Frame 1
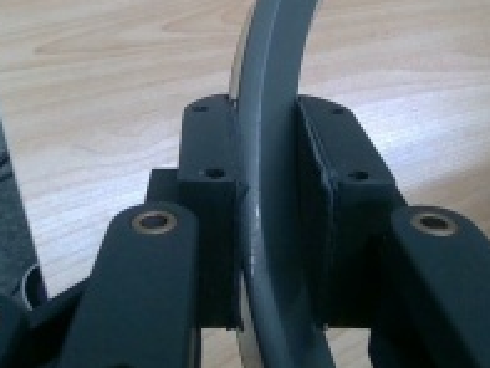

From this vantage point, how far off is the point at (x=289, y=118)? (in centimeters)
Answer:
10.4
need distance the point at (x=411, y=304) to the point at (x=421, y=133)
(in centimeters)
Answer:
29.4
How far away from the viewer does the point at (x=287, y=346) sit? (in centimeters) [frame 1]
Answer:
8.8
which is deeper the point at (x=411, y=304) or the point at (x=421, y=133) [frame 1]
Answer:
point at (x=421, y=133)
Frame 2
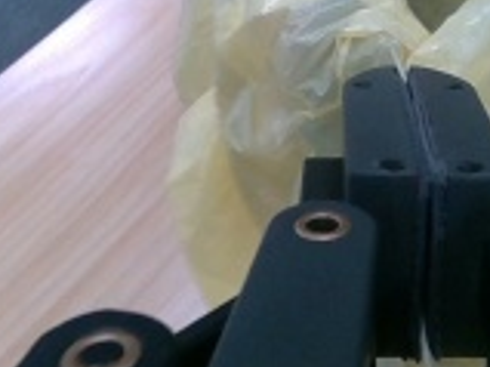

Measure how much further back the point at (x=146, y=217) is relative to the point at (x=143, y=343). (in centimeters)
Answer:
38.5
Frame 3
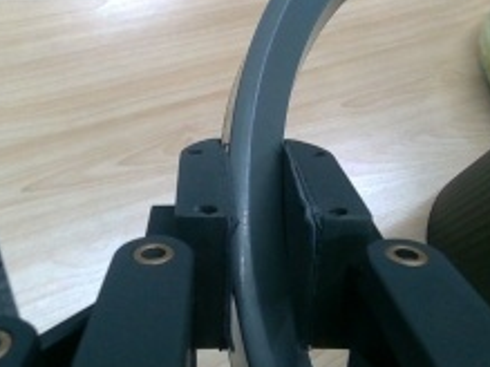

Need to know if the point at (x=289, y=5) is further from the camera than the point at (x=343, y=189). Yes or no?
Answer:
Yes
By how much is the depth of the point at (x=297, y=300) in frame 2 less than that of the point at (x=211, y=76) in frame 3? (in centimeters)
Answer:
37.8
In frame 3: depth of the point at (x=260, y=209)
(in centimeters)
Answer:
9.9
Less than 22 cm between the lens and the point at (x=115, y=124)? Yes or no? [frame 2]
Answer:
No
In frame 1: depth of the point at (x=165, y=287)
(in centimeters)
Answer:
6.4
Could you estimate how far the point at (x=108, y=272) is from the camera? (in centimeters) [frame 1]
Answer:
6.6
